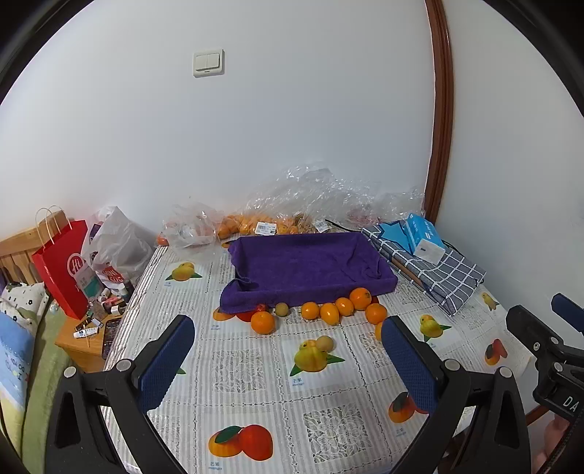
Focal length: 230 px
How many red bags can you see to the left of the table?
There is one red bag.
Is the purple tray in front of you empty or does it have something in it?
The purple tray is empty.
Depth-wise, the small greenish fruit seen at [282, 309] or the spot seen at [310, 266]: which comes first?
the small greenish fruit
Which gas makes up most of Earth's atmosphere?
Nitrogen makes up most of Earth's atmosphere.
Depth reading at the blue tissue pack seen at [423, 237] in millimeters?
496 mm
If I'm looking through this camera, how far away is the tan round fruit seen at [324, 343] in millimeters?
325 mm
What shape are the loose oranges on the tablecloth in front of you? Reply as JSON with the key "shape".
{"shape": "round"}
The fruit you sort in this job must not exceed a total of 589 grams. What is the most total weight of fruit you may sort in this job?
You may sort at most 589 grams of fruit in total.
